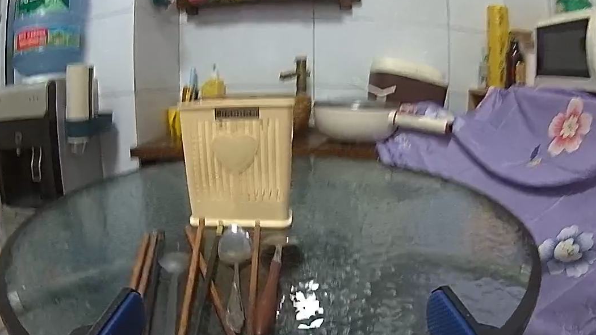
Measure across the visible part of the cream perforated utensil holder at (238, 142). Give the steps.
Physical span ≈ 13.3 cm
Opposite edges: (184, 160), (291, 162)
Span in the image = √((291 - 184)² + (162 - 160)²) = 107 px
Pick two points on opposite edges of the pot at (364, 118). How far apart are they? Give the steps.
Physical span ≈ 10.7 cm
Opposite edges: (383, 104), (383, 139)
Span in the image = 139 - 104 = 35 px
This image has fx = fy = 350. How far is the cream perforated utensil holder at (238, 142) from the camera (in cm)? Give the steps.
Distance = focal length · physical span / span in the image = 350 · 13.3 / 107 = 43.5 cm
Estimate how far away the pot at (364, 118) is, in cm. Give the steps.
Distance = focal length · physical span / span in the image = 350 · 10.7 / 35 = 107.0 cm
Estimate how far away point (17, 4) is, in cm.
79.0
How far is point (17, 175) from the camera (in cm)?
94.3
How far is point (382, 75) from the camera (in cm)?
117.0
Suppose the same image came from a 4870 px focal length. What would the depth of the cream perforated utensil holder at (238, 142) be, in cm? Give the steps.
Distance = focal length · physical span / span in the image = 4870 · 13.3 / 107 = 605.3 cm
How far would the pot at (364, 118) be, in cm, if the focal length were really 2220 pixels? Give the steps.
Distance = focal length · physical span / span in the image = 2220 · 10.7 / 35 = 678.7 cm
